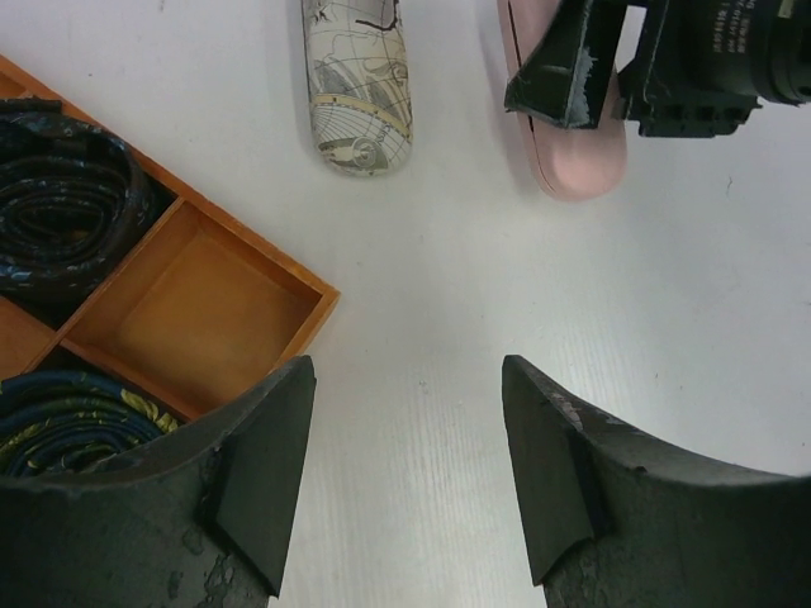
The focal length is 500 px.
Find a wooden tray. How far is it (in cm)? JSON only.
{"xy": [207, 307], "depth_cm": 27.0}
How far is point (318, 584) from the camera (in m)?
0.258
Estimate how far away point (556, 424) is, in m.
0.092
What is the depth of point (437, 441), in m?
0.289
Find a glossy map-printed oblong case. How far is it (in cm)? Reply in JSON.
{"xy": [352, 37], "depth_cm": 28.6}
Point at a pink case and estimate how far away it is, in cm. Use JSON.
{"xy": [578, 165], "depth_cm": 28.3}
